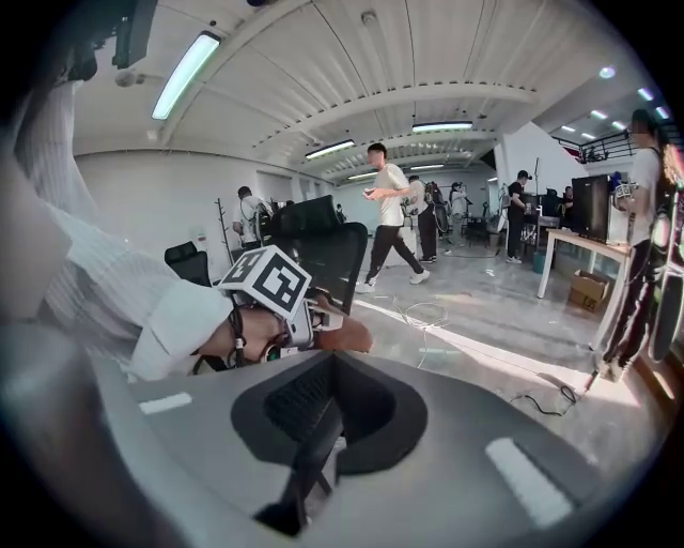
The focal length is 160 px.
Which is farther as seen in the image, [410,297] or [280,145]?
[280,145]

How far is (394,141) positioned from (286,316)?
16.521 ft

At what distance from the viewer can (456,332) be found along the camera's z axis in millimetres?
1112

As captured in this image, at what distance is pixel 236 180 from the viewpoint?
2.968 meters

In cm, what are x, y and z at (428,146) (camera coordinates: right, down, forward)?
(266.4, -361.4, 366.4)

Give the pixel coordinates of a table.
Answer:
(586, 242)

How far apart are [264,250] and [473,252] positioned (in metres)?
4.245

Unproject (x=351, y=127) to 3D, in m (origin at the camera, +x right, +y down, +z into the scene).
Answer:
(0.310, -3.089, 2.844)

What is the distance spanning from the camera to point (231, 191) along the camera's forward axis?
113.82 inches

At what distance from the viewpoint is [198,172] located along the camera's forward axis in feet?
7.241

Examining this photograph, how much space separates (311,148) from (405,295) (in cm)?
413.7

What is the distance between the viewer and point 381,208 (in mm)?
1736

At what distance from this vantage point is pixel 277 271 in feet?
0.586

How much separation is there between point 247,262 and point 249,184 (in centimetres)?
417.1

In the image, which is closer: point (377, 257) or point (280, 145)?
point (377, 257)

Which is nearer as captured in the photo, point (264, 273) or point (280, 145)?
point (264, 273)

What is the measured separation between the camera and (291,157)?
3924 mm

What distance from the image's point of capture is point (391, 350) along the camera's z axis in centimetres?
110.3
